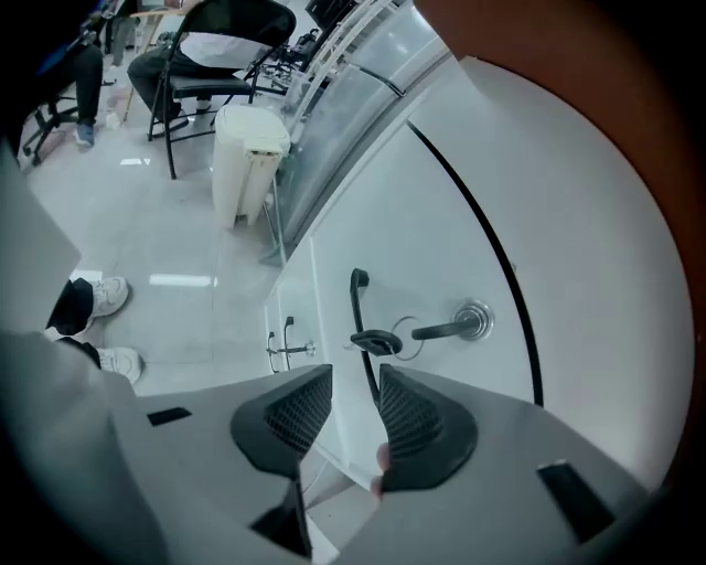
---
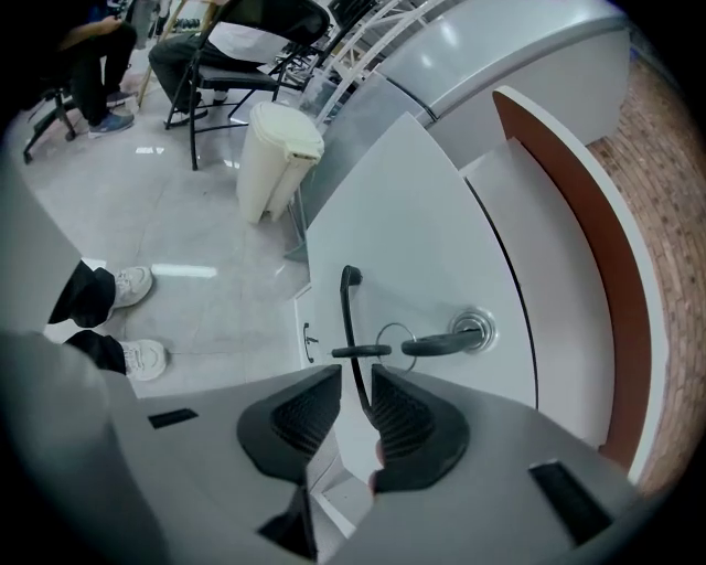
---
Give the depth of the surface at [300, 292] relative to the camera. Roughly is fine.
544 mm
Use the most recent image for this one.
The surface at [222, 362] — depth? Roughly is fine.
448 mm
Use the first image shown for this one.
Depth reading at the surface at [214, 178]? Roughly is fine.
438 mm
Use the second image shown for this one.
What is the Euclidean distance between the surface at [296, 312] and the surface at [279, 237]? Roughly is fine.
359 mm
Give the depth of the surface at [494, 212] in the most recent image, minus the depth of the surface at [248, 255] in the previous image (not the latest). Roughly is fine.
-485 mm
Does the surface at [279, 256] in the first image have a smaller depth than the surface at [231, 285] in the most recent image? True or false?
False
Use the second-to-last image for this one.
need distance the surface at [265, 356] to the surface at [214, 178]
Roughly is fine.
667 mm
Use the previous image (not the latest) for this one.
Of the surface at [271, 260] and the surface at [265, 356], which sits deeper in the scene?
The surface at [271, 260]
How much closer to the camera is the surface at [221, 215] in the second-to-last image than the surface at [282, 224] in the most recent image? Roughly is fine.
185 mm
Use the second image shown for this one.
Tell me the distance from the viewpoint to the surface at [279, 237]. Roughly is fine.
704 mm
